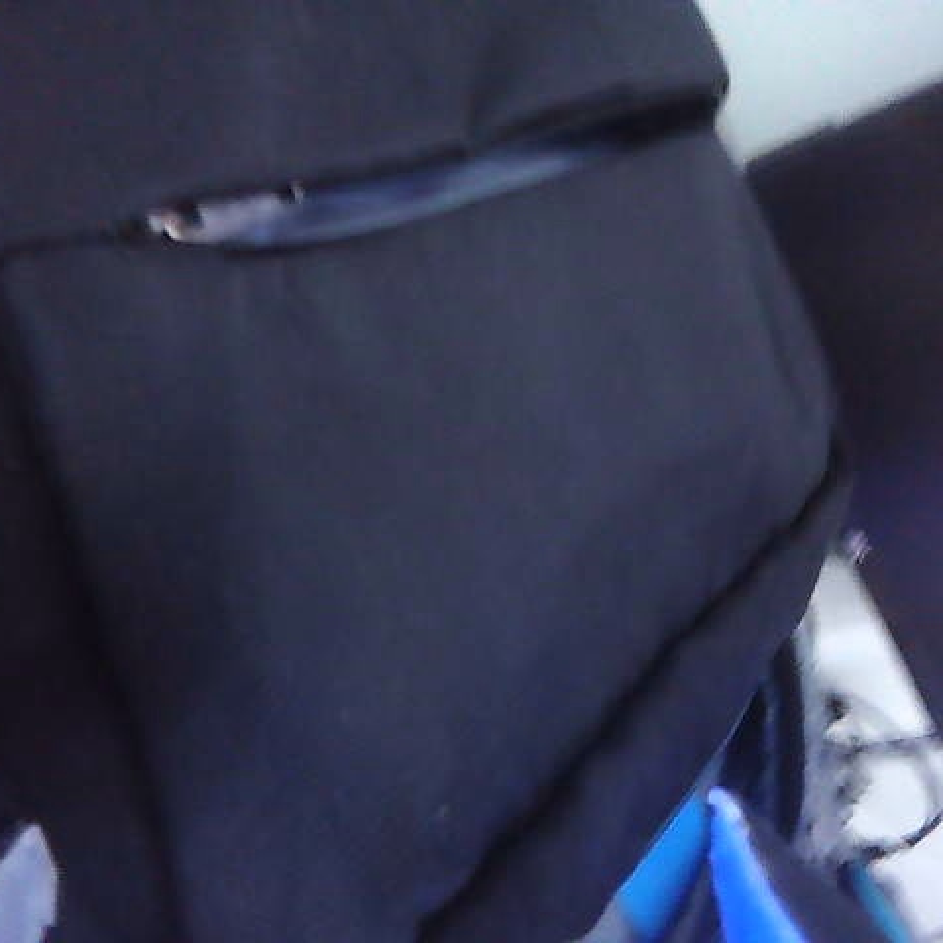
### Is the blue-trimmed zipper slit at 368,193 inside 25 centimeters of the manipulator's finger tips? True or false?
True

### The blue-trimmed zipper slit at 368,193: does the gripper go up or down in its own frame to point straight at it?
Shift up.

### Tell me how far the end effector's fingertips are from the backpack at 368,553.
The backpack at 368,553 is 5.7 centimeters away.

